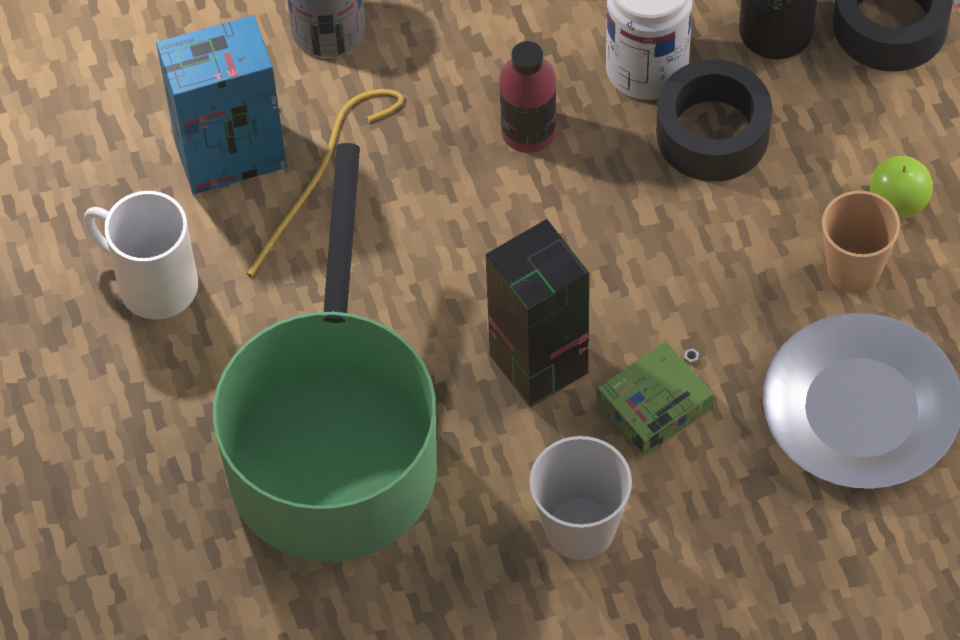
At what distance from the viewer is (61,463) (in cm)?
300.9

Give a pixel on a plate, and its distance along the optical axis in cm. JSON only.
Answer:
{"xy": [862, 400], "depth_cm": 301.8}

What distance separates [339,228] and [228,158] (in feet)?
0.635

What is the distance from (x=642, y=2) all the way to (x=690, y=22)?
0.227ft

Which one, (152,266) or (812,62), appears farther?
(812,62)

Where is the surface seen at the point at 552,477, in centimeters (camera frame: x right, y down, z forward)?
(6.6, 14.2, 293.1)

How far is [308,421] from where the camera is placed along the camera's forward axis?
3.021m

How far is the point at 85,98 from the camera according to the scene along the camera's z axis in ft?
10.532

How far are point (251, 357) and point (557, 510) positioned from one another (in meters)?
0.313

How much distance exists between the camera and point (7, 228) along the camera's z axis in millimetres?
3137

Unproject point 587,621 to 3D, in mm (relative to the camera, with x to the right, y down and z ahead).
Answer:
(97, 271, 2918)

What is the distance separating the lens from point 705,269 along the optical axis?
309.6cm

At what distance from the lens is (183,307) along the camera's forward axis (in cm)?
308.4

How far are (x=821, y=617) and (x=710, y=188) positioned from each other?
18.23 inches

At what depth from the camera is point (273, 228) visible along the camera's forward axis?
10.270ft

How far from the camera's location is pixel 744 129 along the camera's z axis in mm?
3117
